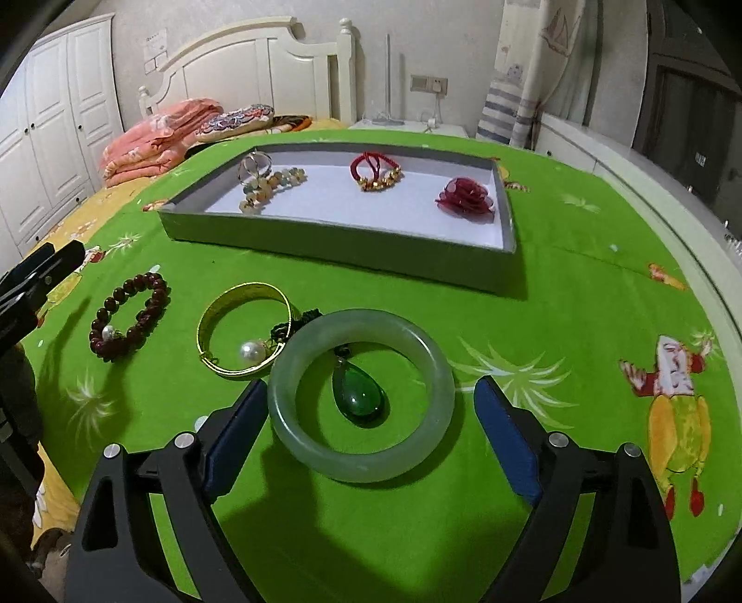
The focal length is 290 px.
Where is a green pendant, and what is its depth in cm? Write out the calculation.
Pixel: (359, 396)
Opposite edges: (340, 411), (369, 375)
Size in pixels = sqrt((369 - 340)**2 + (411 - 375)**2) = 46 px
Real size ~ 2.0 cm
Distance = focal length * real size / size in pixels = 290 * 2.0 / 46 = 12.6 cm
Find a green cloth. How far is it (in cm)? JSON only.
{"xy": [436, 532], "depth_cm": 8.2}
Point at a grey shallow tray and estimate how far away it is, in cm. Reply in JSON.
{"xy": [403, 243], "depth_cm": 15.5}
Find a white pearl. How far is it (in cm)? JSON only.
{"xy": [253, 352], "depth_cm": 12.9}
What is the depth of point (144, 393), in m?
0.119
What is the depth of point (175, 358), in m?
0.136
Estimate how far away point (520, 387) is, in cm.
12.2
